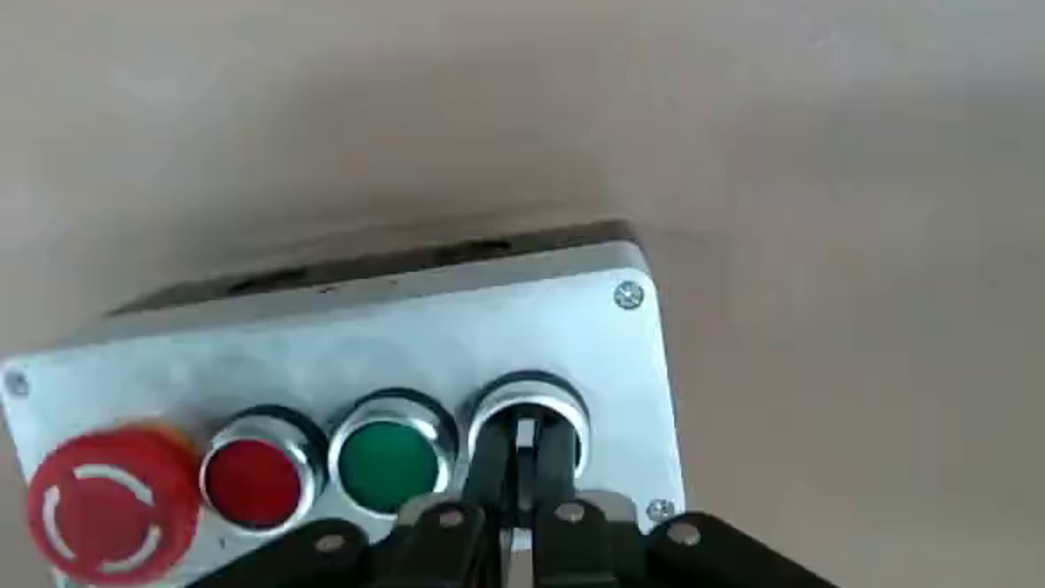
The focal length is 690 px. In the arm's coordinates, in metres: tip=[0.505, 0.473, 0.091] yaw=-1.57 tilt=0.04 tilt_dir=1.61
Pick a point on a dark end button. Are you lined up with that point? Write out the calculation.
Dark end button: at (527, 427)
Going straight down, the gripper lands at: (553, 347)
Gap right in the image ≈ -0.001 m
Gap up in the image ≈ 0.007 m, after correcting for the viewing angle (in raw pixels, the point is below the landing spot)
Image right, in the arm's axes = (cos(yaw), sin(yaw)) = (cos(-1.57), sin(-1.57)) = (0.001, -1.000)
Image up, in the arm's axes = (-sin(yaw), cos(yaw)) = (1.000, 0.001)
Move = gap right · image right + gap up · image up = -0.001 · (0.001, -1.000) + 0.007 · (1.000, 0.001) = (0.007, 0.001) m
New position = tip + move = (0.505, 0.473) + (0.007, 0.001) = (0.512, 0.474) m
Length of the move = √(0.007² + 0.001²) = 0.007 m
Lined up (within 0.02 m)? 0.007 < 0.02, so yes
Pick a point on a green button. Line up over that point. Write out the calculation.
Green button: at (392, 457)
Going straight down, the gripper lands at: (553, 347)
Gap right in the image ≈ -0.031 m
Gap up in the image ≈ 0.001 m
Image right, in the arm's axes = (cos(yaw), sin(yaw)) = (cos(-1.57), sin(-1.57)) = (0.001, -1.000)
Image up, in the arm's axes = (-sin(yaw), cos(yaw)) = (1.000, 0.001)
Move = gap right · image right + gap up · image up = -0.031 · (0.001, -1.000) + 0.001 · (1.000, 0.001) = (0.001, 0.031) m
New position = tip + move = (0.505, 0.473) + (0.001, 0.031) = (0.506, 0.504) m
Length of the move = √(0.001² + 0.031²) = 0.031 m
Lined up before moving (within 0.02 m)? 0.031 ≥ 0.02, so no
